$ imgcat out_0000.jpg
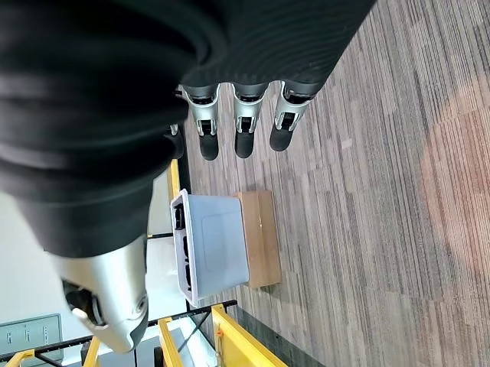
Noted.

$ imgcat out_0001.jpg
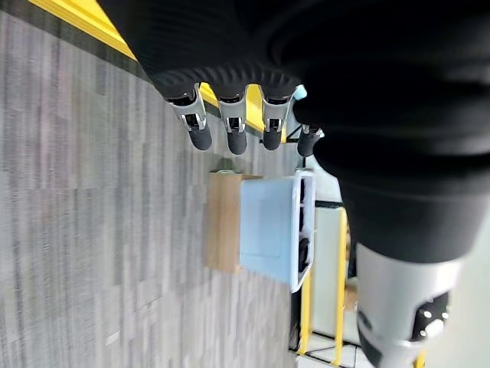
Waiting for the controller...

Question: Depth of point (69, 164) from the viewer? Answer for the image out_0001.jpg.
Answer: Approximately 57.8 cm

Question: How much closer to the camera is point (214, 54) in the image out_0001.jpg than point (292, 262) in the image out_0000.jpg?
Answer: 95.0 cm

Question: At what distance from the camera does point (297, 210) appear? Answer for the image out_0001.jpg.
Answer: Approximately 87.4 cm

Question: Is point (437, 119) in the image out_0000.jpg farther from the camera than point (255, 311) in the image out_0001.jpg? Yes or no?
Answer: No

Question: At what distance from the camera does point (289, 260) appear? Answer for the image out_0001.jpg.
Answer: Approximately 91.2 cm

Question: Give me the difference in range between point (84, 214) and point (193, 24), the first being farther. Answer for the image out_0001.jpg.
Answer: Approximately 55.2 cm

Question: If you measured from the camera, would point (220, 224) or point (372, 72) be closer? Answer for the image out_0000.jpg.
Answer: Point (372, 72)

